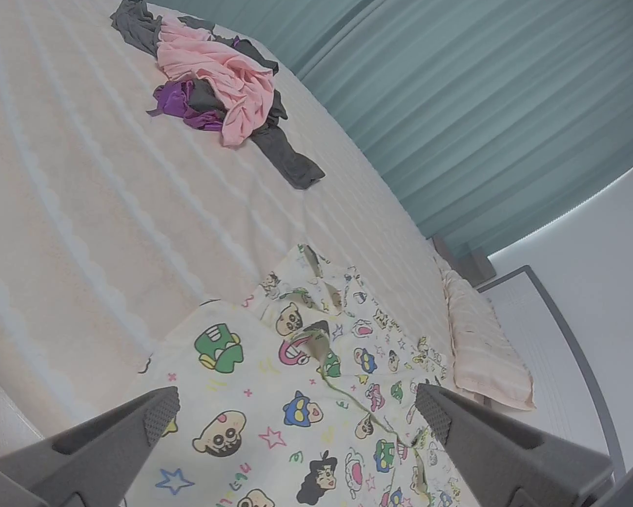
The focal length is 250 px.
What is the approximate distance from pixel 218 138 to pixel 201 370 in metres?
0.377

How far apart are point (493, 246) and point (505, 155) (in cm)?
64.7

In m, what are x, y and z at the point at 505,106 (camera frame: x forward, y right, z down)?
(1.178, 1.117, -0.868)

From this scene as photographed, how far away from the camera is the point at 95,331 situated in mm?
148

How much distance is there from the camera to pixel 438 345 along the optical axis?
69.0 centimetres

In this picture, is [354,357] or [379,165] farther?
[379,165]

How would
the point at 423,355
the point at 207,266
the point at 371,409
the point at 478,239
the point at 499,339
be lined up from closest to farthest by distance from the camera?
the point at 207,266, the point at 371,409, the point at 423,355, the point at 499,339, the point at 478,239

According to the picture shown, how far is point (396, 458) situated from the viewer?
312 millimetres

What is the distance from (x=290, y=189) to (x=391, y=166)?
4.155ft

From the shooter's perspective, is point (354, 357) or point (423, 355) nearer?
point (354, 357)

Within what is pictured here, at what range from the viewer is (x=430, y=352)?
0.601 meters

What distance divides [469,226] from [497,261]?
12.06 inches

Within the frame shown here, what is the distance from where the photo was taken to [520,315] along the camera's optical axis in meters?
1.064

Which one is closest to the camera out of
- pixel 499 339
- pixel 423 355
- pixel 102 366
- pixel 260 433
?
pixel 102 366

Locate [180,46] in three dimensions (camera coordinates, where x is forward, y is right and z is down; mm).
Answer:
(357, -246, -395)

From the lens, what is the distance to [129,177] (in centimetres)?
23.7

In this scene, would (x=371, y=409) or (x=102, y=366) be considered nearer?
(x=102, y=366)

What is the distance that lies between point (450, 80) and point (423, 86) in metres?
0.163

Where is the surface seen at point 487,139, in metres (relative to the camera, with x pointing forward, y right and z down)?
(1.311, 1.039, -0.690)

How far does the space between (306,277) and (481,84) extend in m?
1.614

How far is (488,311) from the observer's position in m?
1.118

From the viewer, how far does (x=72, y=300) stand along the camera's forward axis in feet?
0.473

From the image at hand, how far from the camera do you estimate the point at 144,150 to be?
27.1cm
